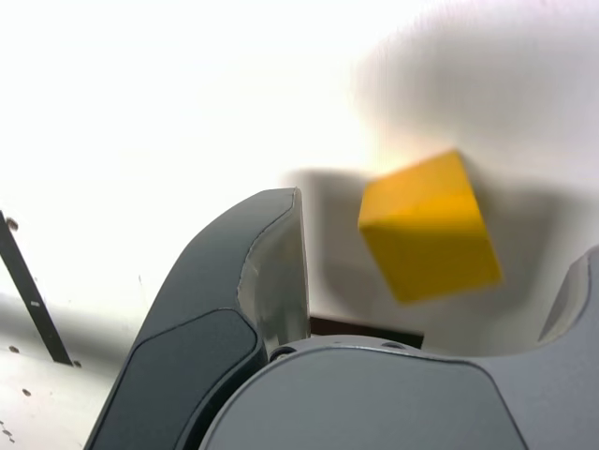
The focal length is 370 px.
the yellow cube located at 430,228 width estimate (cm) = 4.0
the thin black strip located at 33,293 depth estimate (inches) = 10.6
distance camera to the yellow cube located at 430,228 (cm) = 12.9
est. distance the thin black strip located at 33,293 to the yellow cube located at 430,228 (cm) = 28.6
